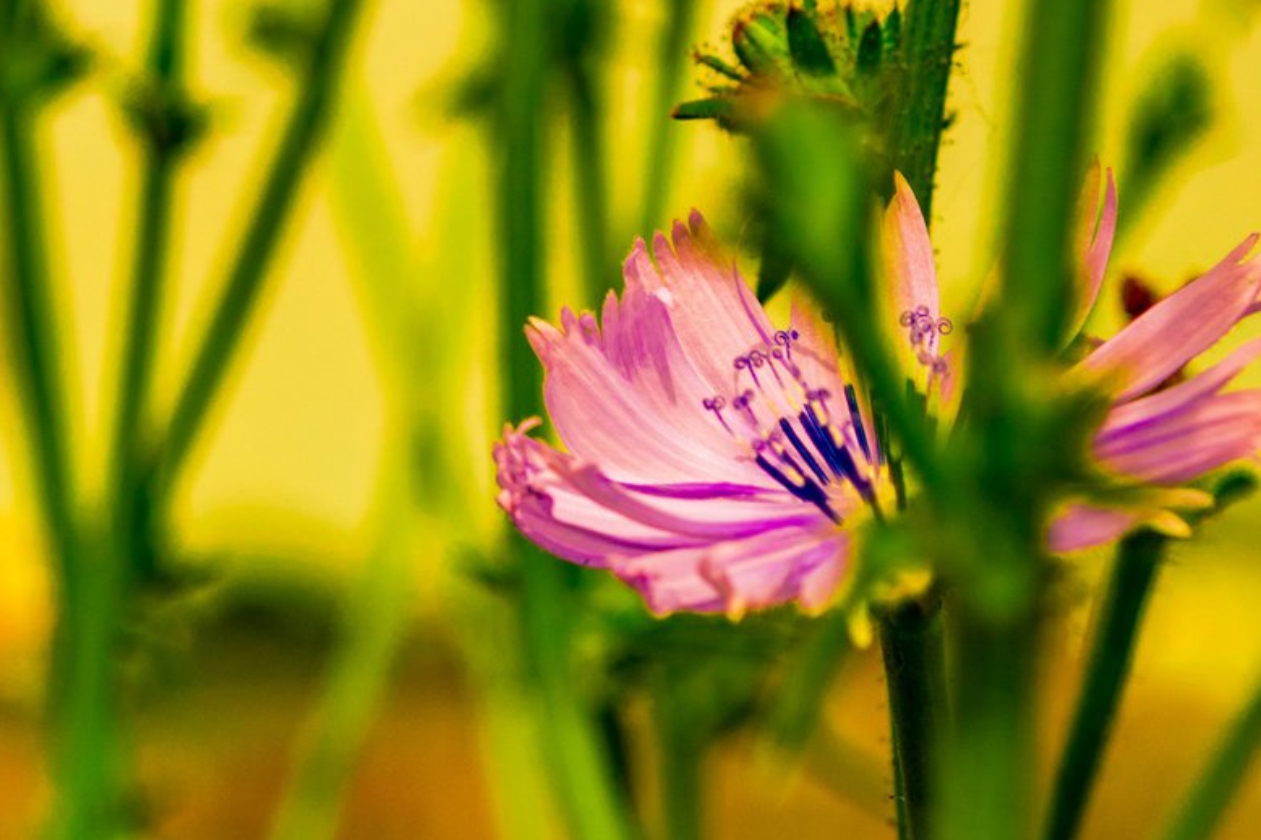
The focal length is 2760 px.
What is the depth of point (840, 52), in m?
0.11
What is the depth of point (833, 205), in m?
0.09
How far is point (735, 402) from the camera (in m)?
0.12
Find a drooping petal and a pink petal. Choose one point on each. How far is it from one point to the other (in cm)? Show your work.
Drooping petal: at (673, 534), depth ≈ 11.9 cm
Pink petal: at (1187, 321), depth ≈ 11.8 cm
Difference in the image plane ≈ 2.4 cm
Depth difference = 11.9 - 11.8 = 0.1 cm
Straight-line distance = sqrt(difference in the image plane^2 + depth difference^2) = sqrt(2.4^2 + 0.1^2) = 2.4 cm
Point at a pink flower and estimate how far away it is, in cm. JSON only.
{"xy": [796, 448], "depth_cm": 12.2}
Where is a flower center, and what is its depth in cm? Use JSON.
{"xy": [801, 428], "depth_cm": 12.2}
